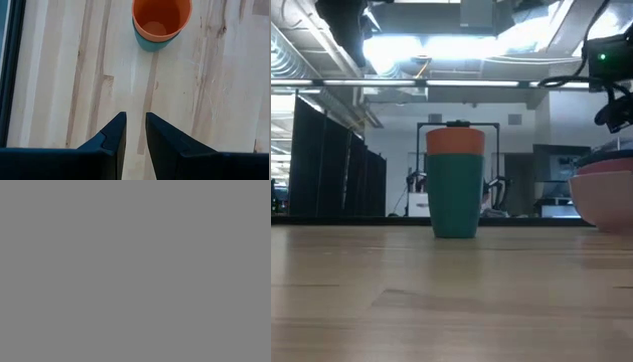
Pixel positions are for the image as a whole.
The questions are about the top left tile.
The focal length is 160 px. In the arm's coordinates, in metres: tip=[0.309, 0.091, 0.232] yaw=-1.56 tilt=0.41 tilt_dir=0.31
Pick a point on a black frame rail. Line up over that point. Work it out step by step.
Black frame rail: pixel (7, 75)
Going straight down, the gripper lands at: (139, 105)
Offset right in the picture ≈ -0.297 m
Offset up in the picture ≈ 0.070 m
Picture right, in the arm's axes = (cos(yaw), sin(yaw)) = (cos(-1.56), sin(-1.56)) = (0.011, -1.000)
Picture up, in the arm's axes = (-sin(yaw), cos(yaw)) = (1.000, 0.011)
Move = offset right · picture right + offset up · picture up = -0.297 · (0.011, -1.000) + 0.070 · (1.000, 0.011) = (0.067, 0.298) m
Target = tip + move = (0.309, 0.091) + (0.067, 0.298) = (0.376, 0.389) m
Distance to move = √(0.067² + 0.298²) = 0.305 m
Already lined up (within 0.02 m)? 0.305 ≥ 0.02, so no
